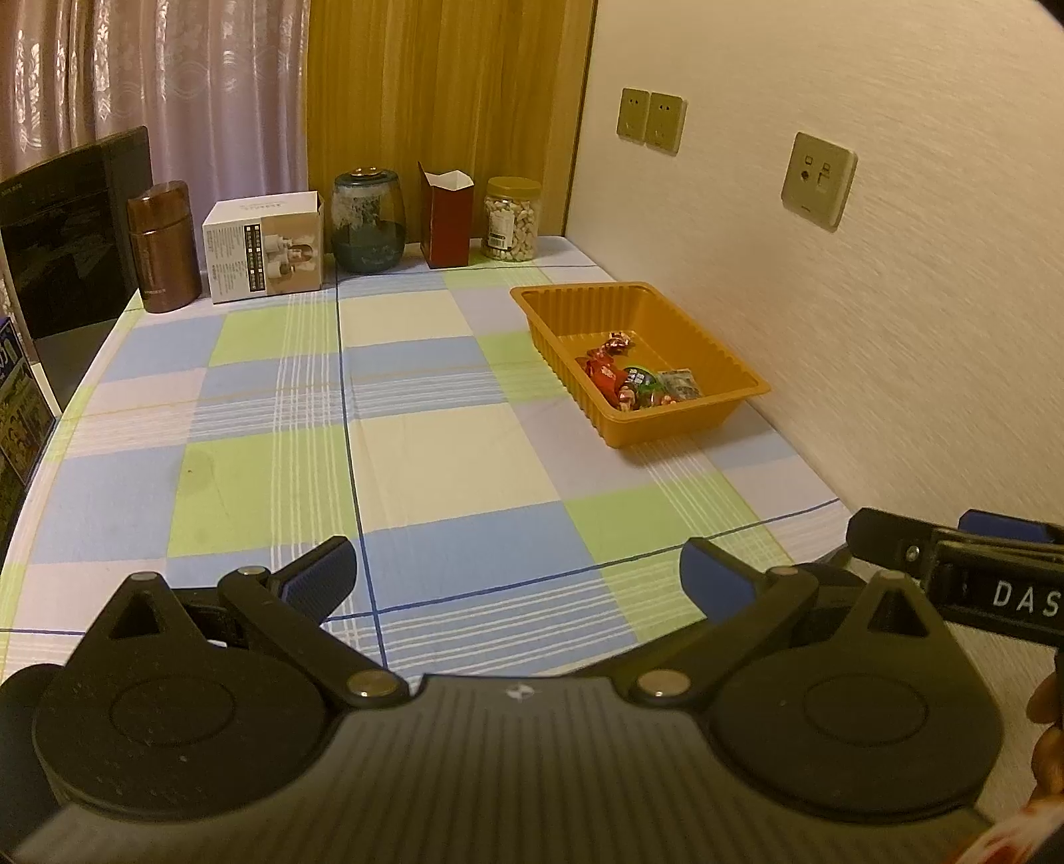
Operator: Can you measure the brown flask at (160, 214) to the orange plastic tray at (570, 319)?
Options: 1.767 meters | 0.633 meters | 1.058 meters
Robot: 0.633 meters
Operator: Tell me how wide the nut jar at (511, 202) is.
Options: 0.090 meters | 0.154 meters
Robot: 0.090 meters
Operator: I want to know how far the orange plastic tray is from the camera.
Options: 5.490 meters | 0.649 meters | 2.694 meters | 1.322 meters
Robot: 0.649 meters
